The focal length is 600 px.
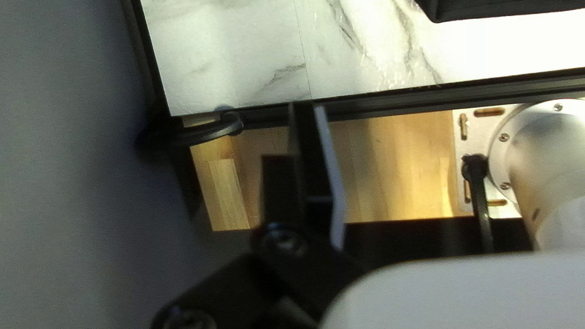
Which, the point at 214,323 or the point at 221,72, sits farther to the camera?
the point at 221,72

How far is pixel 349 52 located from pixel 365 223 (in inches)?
8.15

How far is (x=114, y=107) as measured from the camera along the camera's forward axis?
595mm

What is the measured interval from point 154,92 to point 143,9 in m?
0.095

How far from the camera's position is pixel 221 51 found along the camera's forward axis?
61.2cm

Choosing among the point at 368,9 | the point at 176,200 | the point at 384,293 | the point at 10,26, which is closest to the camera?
the point at 384,293

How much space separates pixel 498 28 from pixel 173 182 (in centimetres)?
39.6

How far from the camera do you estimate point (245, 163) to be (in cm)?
68.6

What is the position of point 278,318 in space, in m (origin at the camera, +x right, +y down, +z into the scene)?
(-0.002, 0.025, 0.100)

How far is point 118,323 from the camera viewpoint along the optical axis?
580 mm

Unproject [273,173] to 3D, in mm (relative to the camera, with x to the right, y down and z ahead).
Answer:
(-4, 2, 128)

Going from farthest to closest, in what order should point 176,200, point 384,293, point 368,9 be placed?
point 176,200
point 368,9
point 384,293

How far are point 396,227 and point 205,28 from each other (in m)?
0.308

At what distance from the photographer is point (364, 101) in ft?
2.018

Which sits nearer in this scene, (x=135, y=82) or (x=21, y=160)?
(x=21, y=160)

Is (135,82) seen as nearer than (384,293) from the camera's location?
No

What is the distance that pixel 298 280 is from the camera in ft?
0.313

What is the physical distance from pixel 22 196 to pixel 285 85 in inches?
11.29

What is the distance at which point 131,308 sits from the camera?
60.8 centimetres

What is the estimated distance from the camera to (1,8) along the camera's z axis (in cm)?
43.1

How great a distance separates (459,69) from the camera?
59.1 cm

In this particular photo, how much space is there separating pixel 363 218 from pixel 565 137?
0.793 feet

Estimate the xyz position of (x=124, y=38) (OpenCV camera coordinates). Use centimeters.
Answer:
(-17.9, -13.4, 61.8)
